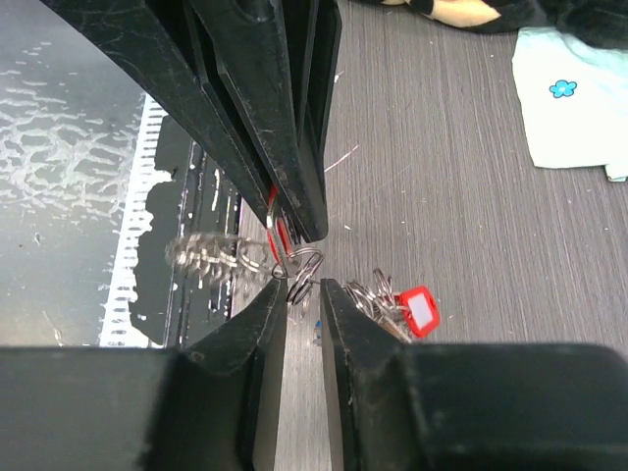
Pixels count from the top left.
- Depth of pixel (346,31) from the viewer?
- about 48.2cm
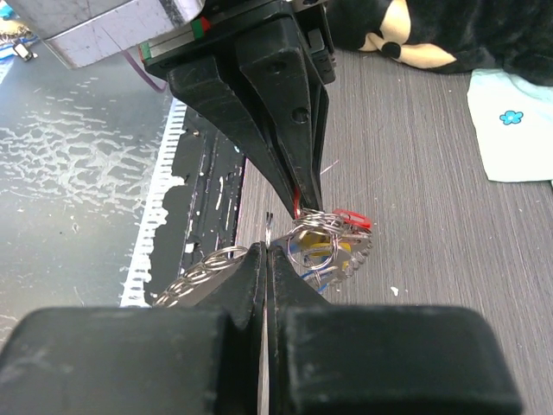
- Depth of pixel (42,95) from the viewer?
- about 57.6cm
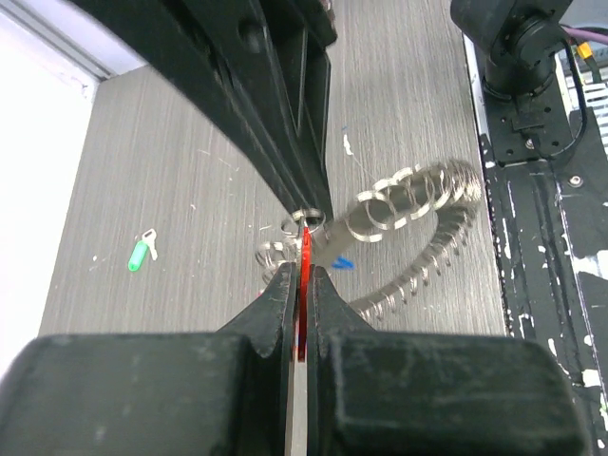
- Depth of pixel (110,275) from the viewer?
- about 58.9cm
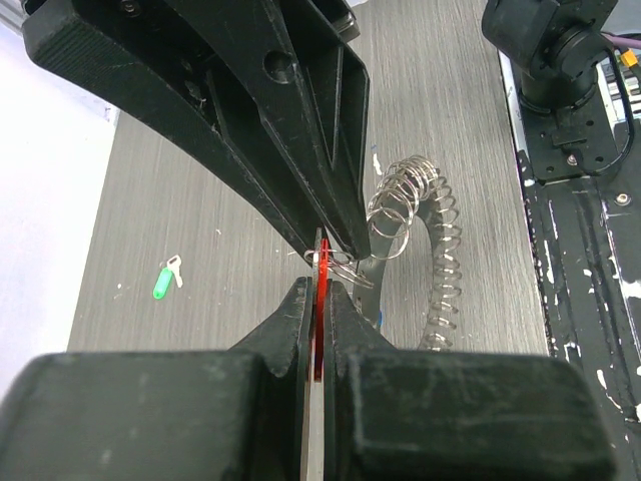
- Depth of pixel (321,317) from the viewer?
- about 12.4cm
